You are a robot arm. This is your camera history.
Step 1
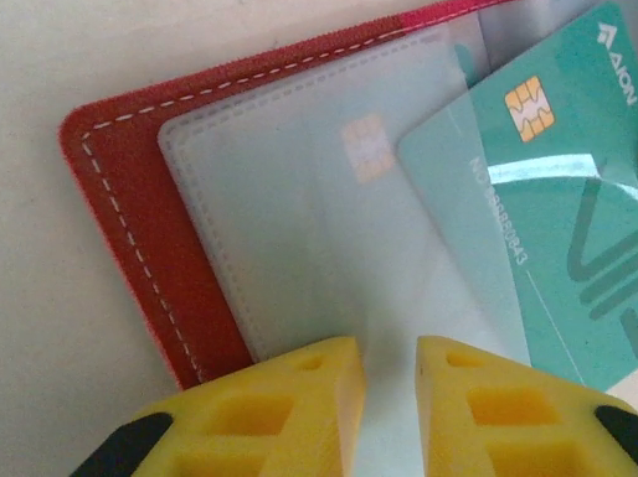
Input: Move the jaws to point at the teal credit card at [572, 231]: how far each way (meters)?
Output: 0.041 m right and 0.016 m up
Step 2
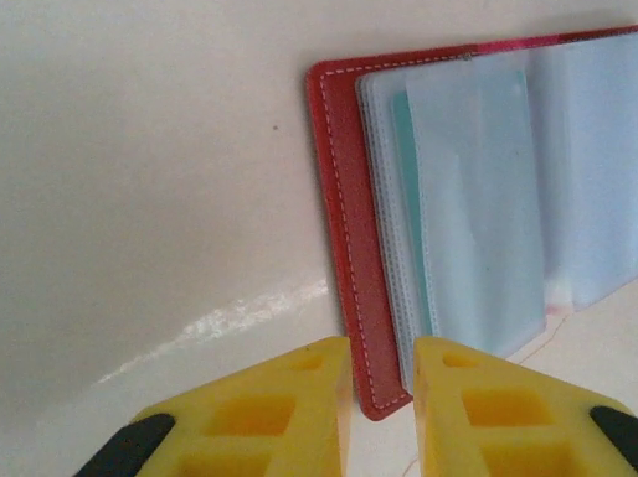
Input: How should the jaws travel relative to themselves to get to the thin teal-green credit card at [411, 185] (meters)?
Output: 0.008 m right, 0.013 m up and 0.050 m forward
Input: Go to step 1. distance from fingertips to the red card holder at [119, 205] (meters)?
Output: 0.054 m
